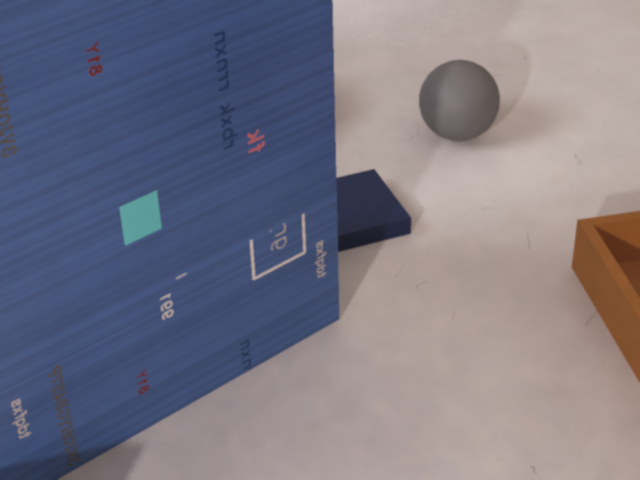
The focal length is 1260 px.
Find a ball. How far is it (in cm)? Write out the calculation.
Location: (459, 100)
Endpoints: (419, 100), (499, 100)
Span in the image = 499 - 419 = 80 px
Physical span: about 4.1 cm
Distance from the camera = focal length * physical span / span in the image = 1260 * 4.1 / 80 = 64.6 cm
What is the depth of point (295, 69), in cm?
46.8
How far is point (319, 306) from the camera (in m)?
0.54
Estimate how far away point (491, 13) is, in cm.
79.1
